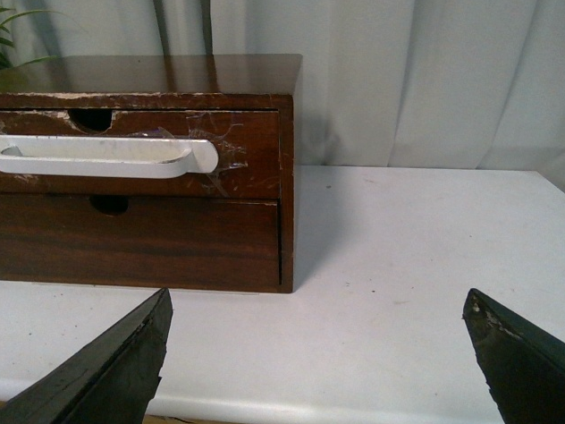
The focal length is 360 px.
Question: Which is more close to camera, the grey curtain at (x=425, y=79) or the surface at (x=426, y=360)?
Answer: the surface at (x=426, y=360)

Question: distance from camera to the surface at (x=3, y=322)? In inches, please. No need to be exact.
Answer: 14in

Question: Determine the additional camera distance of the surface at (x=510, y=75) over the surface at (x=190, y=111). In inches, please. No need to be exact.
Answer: 10in

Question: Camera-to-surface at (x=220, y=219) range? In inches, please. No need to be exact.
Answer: 13in

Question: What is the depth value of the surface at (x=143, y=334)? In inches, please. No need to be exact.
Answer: 3in

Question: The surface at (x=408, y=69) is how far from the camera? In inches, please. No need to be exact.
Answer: 22in

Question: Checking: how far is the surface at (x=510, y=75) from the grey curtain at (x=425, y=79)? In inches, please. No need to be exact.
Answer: 5in

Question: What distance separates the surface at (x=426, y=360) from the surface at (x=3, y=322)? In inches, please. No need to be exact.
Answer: 16in

